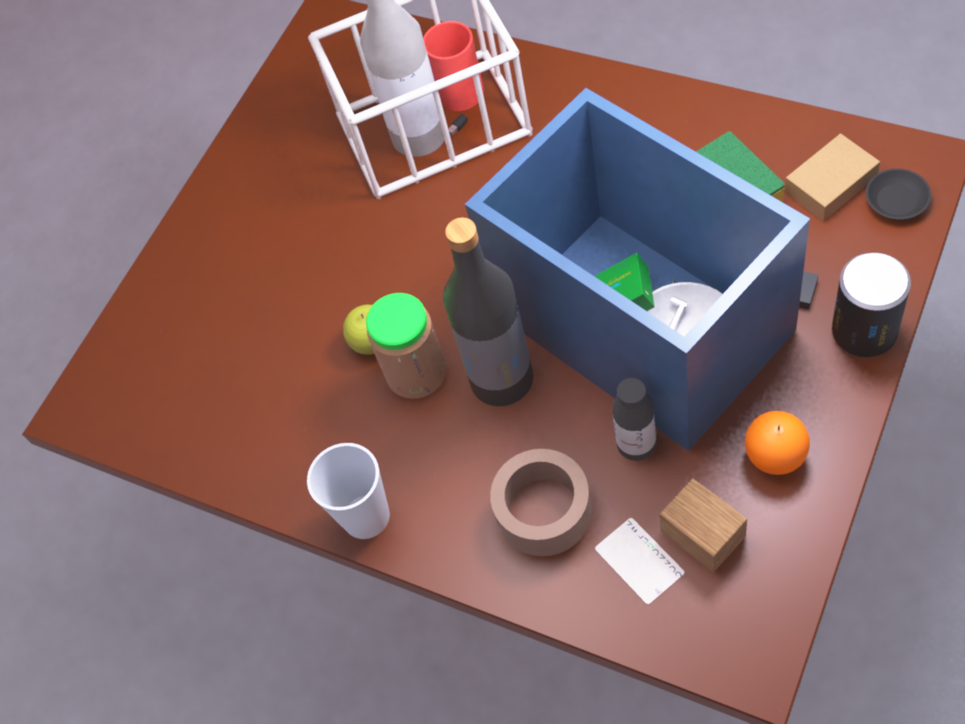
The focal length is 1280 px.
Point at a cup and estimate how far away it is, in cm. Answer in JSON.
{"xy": [346, 486], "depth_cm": 144.0}
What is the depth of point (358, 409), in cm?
152.7
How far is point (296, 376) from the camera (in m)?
1.563
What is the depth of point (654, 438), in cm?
142.1
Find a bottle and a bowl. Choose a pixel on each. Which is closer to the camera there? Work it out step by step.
Bottle: pixel (486, 321), depth ≈ 134.0 cm
Bowl: pixel (898, 194), depth ≈ 156.1 cm
Comparison: 134.0 < 156.1
Answer: bottle
